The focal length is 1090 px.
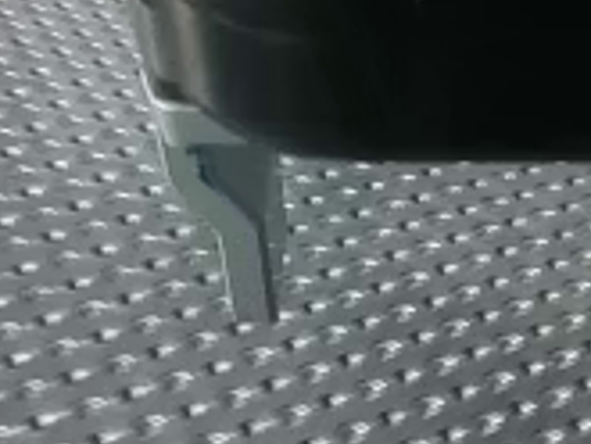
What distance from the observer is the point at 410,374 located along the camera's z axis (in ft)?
1.205

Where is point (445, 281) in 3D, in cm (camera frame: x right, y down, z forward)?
(5.6, 2.2, 40.5)

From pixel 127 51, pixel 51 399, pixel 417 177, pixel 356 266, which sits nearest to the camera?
pixel 51 399

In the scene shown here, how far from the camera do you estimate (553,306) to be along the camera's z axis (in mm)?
398

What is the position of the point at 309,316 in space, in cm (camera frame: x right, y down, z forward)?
(0.5, 3.3, 38.3)

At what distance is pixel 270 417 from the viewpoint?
0.345 meters

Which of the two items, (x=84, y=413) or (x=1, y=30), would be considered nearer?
(x=84, y=413)

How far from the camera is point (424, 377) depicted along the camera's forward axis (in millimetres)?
365

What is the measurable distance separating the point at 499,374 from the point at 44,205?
182mm

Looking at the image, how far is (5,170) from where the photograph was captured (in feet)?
1.436

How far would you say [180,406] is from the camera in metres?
0.347

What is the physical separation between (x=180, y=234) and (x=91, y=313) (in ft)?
0.169

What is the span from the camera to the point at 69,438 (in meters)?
0.334

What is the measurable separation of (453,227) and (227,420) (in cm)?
13.6

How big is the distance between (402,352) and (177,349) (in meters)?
0.076

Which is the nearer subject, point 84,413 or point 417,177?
point 84,413

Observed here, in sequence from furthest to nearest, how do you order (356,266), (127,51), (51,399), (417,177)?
(127,51), (417,177), (356,266), (51,399)

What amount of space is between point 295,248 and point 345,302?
3.1cm

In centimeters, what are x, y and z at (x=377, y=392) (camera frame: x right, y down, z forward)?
(2.7, 5.7, 36.1)

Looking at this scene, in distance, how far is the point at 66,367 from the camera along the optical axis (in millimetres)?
356

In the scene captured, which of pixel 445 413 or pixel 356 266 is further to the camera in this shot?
pixel 356 266

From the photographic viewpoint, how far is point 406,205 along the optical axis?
0.441 m

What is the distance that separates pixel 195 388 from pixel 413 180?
0.487 feet
